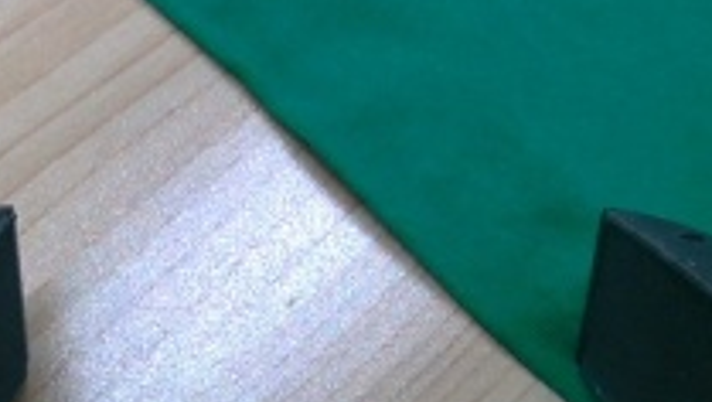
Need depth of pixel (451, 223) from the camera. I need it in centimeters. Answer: 11.8 cm.
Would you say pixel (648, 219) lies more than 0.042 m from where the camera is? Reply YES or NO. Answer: YES.
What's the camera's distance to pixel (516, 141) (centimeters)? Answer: 12.7 cm.
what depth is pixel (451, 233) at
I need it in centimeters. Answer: 11.7 cm.
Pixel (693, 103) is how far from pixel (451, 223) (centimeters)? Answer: 5.0 cm.
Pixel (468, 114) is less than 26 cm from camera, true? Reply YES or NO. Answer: YES.
